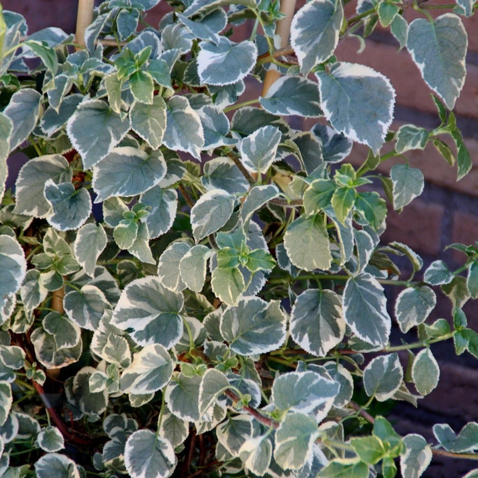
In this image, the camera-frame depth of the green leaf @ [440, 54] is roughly 23.3 inches.
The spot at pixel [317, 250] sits 22.7 inches from the camera.
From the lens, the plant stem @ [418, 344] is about 26.3 inches away.
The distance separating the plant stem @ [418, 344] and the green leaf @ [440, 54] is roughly 8.3 inches.
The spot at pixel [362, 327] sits 24.9 inches from the camera.
